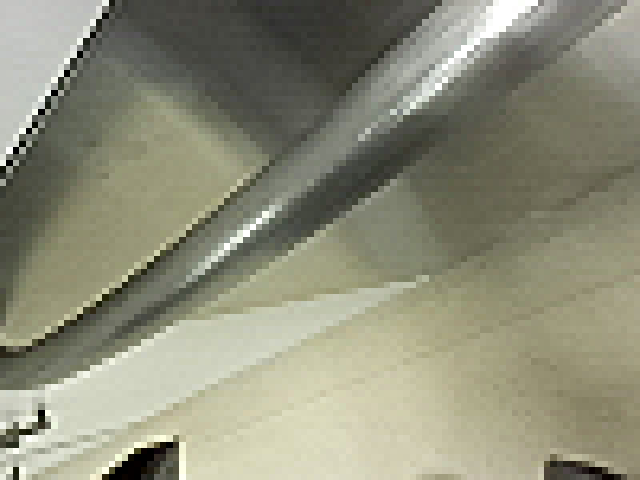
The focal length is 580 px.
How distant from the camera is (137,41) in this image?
0.151 metres

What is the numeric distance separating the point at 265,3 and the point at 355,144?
1.84 inches

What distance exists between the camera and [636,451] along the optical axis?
0.819 metres

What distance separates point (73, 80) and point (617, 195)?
2.685 feet

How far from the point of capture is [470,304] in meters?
0.962

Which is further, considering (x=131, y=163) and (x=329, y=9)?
(x=131, y=163)

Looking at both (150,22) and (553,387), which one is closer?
(150,22)

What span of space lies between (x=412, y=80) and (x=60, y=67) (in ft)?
0.309

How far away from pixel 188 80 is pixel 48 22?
0.049 metres

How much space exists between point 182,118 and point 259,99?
0.027m

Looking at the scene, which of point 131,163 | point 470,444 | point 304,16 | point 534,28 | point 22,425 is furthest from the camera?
point 470,444

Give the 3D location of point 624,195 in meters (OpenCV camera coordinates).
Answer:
(0.411, -0.062, 0.819)

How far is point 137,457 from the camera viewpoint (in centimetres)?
11.8

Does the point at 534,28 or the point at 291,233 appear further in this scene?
the point at 291,233

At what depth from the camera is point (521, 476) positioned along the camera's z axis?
3.012 feet

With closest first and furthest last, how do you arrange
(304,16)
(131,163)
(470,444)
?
(304,16)
(131,163)
(470,444)

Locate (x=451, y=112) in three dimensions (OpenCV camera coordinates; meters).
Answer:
(0.035, -0.034, 0.156)

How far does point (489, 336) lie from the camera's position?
943 mm

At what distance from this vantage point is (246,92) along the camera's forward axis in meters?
0.193

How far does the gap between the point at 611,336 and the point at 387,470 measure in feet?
1.519

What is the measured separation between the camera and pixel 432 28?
0.152m

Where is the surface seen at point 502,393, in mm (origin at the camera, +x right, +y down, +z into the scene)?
(281, 238, 934)

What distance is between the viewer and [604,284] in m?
0.838
